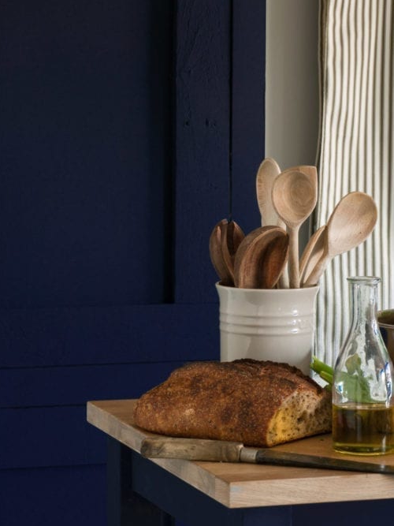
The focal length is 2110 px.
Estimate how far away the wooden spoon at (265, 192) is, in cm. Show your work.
Edge pixels: (267, 158), (268, 226)
Real size parallel to the image plane ≈ 9.2 cm
Apparent size = √((268 - 267)² + (226 - 158)²) = 68 px
Distance = focal length × real size / apparent size = 2110 × 9.2 / 68 = 285.5 cm
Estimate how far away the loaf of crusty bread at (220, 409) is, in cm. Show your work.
Edge pixels: (137, 400), (331, 414)
Real size parallel to the image plane ≈ 24.3 cm
Apparent size = √((331 - 137)² + (414 - 400)²) = 195 px
Distance = focal length × real size / apparent size = 2110 × 24.3 / 195 = 262.9 cm
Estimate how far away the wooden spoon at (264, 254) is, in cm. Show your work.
Edge pixels: (262, 227), (262, 289)
Real size parallel to the image plane ≈ 8.2 cm
Apparent size = 289 - 227 = 62 px
Distance = focal length × real size / apparent size = 2110 × 8.2 / 62 = 279.1 cm
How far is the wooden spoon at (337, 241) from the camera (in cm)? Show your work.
Edge pixels: (362, 192), (311, 286)
Real size parallel to the image plane ≈ 14.1 cm
Apparent size = √((362 - 311)² + (286 - 192)²) = 107 px
Distance = focal length × real size / apparent size = 2110 × 14.1 / 107 = 278.0 cm
